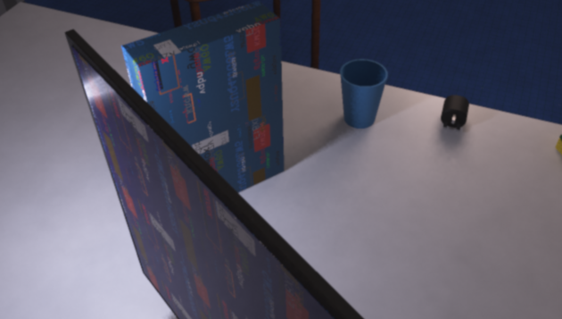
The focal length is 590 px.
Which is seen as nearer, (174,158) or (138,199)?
(174,158)

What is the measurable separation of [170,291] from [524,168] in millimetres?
603

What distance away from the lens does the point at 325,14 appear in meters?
2.460

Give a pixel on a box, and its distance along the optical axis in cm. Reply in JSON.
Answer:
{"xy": [219, 89], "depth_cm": 75.9}

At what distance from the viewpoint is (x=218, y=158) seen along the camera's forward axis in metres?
0.835

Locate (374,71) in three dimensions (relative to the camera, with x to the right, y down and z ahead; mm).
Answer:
(156, -148, 986)

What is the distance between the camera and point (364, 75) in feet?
3.277

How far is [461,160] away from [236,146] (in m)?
0.370

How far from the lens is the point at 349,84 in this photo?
3.077 ft

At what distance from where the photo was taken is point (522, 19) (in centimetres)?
241.4

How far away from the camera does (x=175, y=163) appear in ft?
1.320

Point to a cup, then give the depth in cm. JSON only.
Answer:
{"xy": [359, 96], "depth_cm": 94.7}

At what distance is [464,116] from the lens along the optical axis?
0.977m

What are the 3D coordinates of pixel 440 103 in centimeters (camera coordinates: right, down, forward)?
(28.5, -10.1, 105.0)

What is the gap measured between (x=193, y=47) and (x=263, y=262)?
0.411 metres

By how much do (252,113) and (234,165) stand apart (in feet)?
0.291

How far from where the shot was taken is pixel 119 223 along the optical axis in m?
0.867

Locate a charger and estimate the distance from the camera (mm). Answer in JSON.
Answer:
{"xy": [455, 112], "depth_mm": 977}
